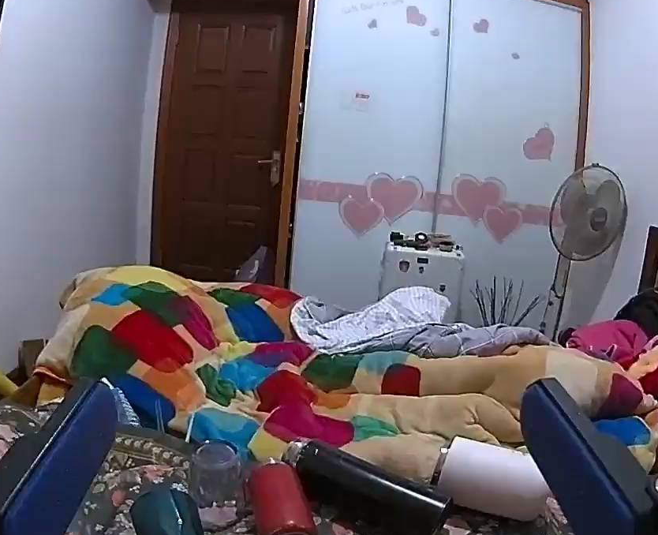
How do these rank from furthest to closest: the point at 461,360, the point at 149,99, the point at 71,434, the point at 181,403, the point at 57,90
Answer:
the point at 149,99 > the point at 57,90 > the point at 461,360 > the point at 181,403 > the point at 71,434

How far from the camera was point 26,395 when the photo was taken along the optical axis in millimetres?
846

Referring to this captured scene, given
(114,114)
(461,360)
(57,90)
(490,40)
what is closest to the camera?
(461,360)

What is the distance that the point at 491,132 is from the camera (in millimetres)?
2285

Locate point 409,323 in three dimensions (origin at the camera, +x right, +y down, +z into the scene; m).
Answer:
(0.204, 0.143, 1.214)

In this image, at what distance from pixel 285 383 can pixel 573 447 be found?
0.878m

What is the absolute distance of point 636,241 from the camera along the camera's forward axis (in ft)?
5.897

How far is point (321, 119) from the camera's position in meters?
2.292

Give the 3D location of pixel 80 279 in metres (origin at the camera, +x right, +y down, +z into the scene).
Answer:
(-0.684, 0.039, 1.214)

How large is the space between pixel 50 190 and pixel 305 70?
4.356 feet

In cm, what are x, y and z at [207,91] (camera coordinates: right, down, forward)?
(-75.2, -109.2, 281.4)

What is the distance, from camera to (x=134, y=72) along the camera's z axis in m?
2.564

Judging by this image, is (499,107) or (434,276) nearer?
(434,276)

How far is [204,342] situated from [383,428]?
1.457 feet

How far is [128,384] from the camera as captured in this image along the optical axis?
81.9cm

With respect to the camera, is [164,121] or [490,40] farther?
[164,121]

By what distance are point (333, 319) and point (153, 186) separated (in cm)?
208.1

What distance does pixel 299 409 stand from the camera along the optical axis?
85.3 cm

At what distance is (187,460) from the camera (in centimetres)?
70.3

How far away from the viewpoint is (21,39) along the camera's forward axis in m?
1.398

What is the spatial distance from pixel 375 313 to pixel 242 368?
42.0 centimetres

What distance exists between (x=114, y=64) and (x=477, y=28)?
6.311 ft

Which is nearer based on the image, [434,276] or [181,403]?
[181,403]
